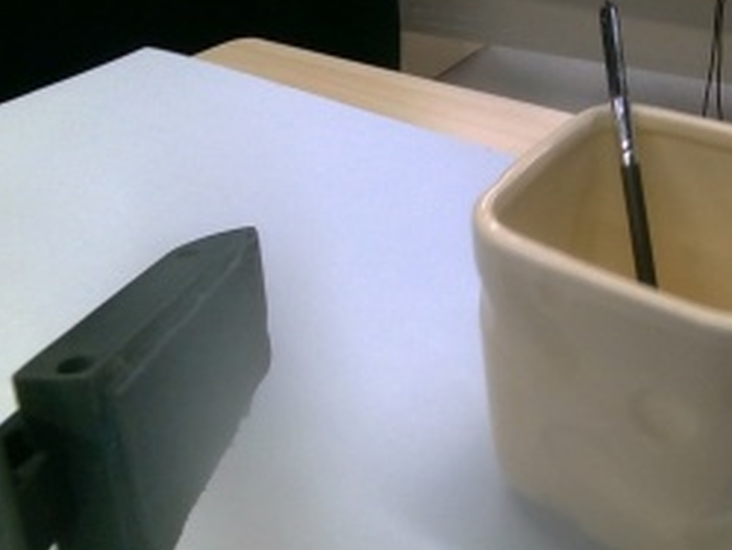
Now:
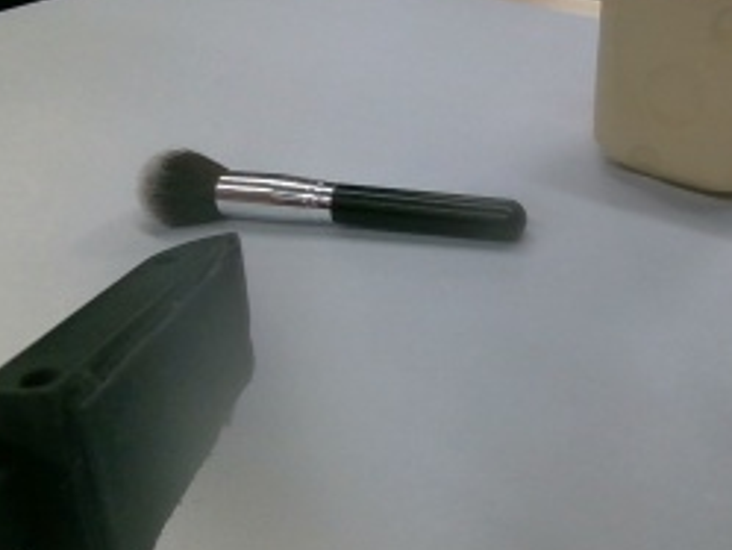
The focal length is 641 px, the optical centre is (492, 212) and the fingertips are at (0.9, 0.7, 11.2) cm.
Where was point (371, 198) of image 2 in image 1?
out of view
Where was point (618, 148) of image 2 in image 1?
[527, 487]
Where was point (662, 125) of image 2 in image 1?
[578, 490]
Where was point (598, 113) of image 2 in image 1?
[495, 436]
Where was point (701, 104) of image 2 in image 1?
[627, 489]
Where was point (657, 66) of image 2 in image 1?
[560, 425]
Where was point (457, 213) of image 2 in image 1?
out of view
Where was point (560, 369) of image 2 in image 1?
out of view
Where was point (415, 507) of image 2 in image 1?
out of view
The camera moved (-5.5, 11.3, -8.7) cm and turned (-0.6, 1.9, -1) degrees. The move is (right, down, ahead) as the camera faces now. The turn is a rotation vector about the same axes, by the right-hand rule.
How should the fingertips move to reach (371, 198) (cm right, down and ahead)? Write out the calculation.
Same point in image 1: out of view, so can't triangulate
Depth by eye ≈ 26.1 cm
Right of the camera = (x − centre x) × depth ÷ focal length = (371 − 492) × 26.1 ÷ 641 = -4.9 cm
Down from the camera = (y − centre y) × depth ÷ focal length = (198 − 212) × 26.1 ÷ 641 = -0.6 cm
Offset = (right, down, depth) − fingertips = (-4.9, -0.6, 26.1) − (0.9, 0.7, 11.2) = (-5.8, -1.3, 14.9) cm
If I closed now, would that point be between the fingertips? no
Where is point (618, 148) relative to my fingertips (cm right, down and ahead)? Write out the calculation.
Same point in image 1: (527, 487)
Lens distortion: small
Corrected for the turn = (527, 487) rotated by (0.6, -1.9, 1) degrees = (501, 479)
Disparity in y = 479 − 148 = 331 px
Pixels from centre = 479 − 212 = 267 px
Depth = (focal length × move down − pixels from centre × move ahead) ÷ disparity = (641 × 11.3 − 267 × (-8.7)) ÷ 331 = (7243.3 − (-2322.9)) ÷ 331 = 9566.2 ÷ 331 = 28.9 cm
Right of the camera = (x − centre x) × depth ÷ focal length = (618 − 492) × 28.9 ÷ 641 = 5.7 cm
Down from the camera = (y − centre y) × depth ÷ focal length = (148 − 212) × 28.9 ÷ 641 = -2.9 cm
Offset = (right, down, depth) − fingertips = (5.7, -2.9, 28.9) − (0.9, 0.7, 11.2) = (4.8, -3.6, 17.7) cm
If I closed now, would that point be between the fingertips? no
